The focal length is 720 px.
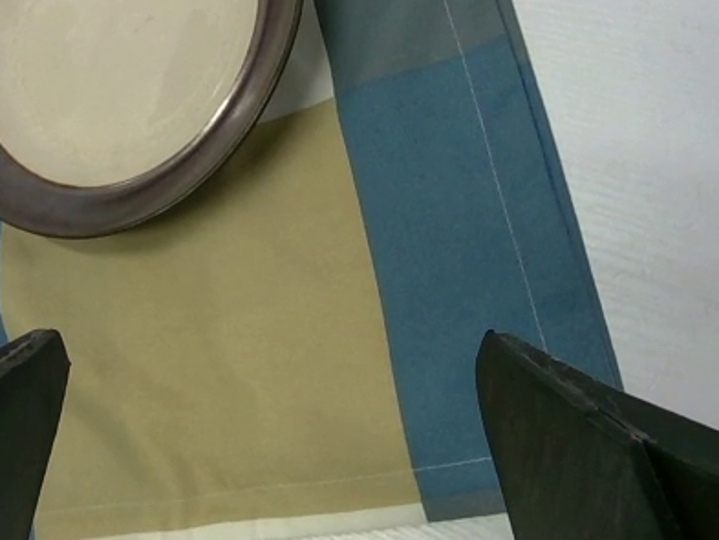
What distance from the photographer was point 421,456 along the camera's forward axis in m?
0.298

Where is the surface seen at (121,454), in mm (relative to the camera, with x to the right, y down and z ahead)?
(-112, 87, 332)

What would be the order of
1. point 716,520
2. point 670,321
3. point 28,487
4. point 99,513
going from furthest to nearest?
point 99,513
point 670,321
point 28,487
point 716,520

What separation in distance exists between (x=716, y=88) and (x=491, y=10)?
9.2 centimetres

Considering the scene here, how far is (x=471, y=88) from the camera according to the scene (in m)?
0.310

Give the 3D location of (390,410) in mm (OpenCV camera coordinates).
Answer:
(12, 58, 303)

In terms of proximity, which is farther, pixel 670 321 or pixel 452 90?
pixel 452 90

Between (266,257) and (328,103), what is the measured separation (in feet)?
0.246

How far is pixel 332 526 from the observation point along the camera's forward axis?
304 mm

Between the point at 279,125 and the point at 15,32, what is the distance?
0.546ft

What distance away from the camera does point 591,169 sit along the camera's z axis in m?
0.296

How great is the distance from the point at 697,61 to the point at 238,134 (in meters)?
0.183

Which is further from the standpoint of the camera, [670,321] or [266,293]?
[266,293]

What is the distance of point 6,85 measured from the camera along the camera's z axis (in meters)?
0.363

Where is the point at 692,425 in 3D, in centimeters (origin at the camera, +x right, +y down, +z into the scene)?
(4.2, 2.0, 9.8)

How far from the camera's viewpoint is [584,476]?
101 mm

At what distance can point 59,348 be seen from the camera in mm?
143

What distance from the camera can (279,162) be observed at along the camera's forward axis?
0.327 m

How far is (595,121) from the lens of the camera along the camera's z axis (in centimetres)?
29.7

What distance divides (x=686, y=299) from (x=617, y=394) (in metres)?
0.194

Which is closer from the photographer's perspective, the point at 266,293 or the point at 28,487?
the point at 28,487

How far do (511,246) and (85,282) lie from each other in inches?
8.00

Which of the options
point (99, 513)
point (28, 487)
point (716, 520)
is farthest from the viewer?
point (99, 513)
